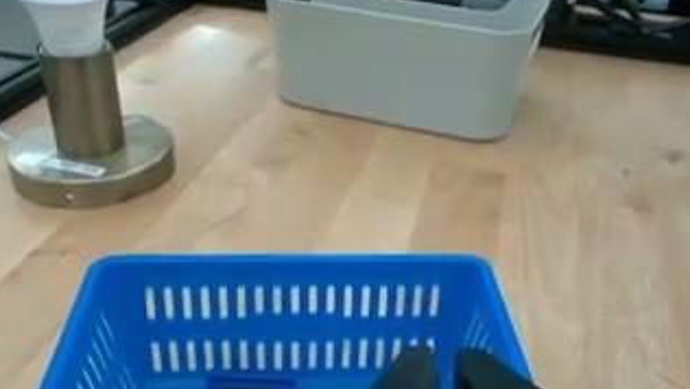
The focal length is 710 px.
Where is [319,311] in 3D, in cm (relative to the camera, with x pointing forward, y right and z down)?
(28.9, -1.0, 4.8)

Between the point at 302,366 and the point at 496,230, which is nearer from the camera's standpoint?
the point at 302,366

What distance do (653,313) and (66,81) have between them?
34.3cm

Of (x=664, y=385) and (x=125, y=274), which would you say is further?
(x=664, y=385)

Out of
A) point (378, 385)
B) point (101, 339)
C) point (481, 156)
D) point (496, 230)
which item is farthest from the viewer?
point (481, 156)

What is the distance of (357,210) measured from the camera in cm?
42.5

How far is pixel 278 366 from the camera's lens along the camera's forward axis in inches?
11.67

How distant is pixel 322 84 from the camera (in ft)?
1.745

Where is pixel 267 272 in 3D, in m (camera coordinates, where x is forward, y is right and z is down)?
(0.280, -0.030, 0.031)

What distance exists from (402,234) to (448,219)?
0.034 m

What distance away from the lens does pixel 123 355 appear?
0.911 ft

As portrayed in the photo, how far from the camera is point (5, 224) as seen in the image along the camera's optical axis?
1.308ft

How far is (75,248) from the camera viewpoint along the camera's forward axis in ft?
1.248

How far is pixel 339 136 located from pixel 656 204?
219 mm

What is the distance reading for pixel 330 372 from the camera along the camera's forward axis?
11.72 inches

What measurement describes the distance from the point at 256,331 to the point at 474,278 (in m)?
0.091

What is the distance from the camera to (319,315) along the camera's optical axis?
0.289 metres

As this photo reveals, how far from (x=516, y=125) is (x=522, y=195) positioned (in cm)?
10.7

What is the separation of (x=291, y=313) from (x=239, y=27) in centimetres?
48.2

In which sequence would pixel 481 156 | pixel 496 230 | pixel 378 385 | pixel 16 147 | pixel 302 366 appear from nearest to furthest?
1. pixel 378 385
2. pixel 302 366
3. pixel 496 230
4. pixel 16 147
5. pixel 481 156

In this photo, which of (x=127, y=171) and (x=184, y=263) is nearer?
(x=184, y=263)

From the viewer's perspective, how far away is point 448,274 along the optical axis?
0.931 ft

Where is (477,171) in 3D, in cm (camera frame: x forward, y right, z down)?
(47.3, 8.9, -1.5)
